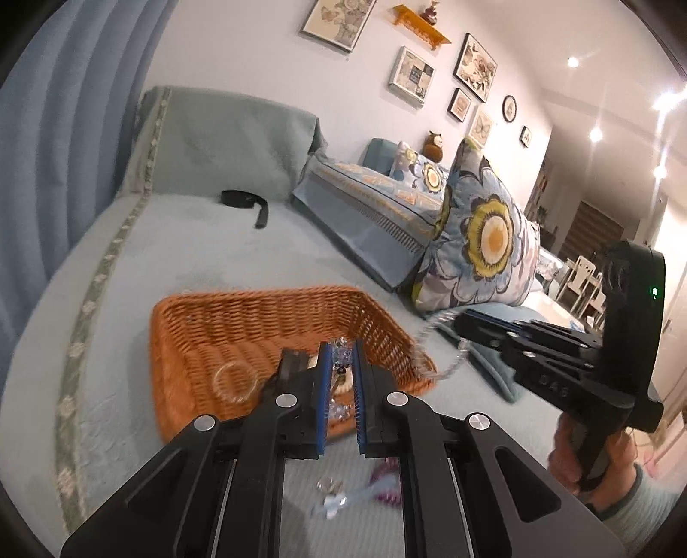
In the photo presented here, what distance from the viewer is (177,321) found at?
0.251 m

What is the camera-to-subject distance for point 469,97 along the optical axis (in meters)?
1.464

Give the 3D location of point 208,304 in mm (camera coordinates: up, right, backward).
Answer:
(-24, -153, -274)

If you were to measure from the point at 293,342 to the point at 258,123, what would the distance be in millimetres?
980

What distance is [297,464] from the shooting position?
0.203 metres

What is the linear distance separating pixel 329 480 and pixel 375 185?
80.3cm

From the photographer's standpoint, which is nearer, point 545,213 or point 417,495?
point 417,495

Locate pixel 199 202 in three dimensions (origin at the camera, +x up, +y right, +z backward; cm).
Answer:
(28.8, -50.9, -80.2)

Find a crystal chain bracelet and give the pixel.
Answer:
(339,354)

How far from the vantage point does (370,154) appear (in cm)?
138.6

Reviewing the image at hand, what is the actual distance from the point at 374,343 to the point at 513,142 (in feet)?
9.161

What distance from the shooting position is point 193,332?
27.1 centimetres

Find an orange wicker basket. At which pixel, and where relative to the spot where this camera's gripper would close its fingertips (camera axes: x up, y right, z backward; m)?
[206, 335], offset (-0.027, -0.163, -0.152)

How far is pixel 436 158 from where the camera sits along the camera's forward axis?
5.087 feet

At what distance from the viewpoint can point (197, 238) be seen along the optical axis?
54.3 centimetres

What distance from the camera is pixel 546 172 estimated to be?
320.3 centimetres

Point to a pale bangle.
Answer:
(235, 381)

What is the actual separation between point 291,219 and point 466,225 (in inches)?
24.16

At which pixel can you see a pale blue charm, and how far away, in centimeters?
(344, 500), 17.9 centimeters

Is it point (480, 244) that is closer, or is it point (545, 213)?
point (480, 244)

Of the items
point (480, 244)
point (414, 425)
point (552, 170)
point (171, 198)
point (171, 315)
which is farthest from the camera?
point (552, 170)
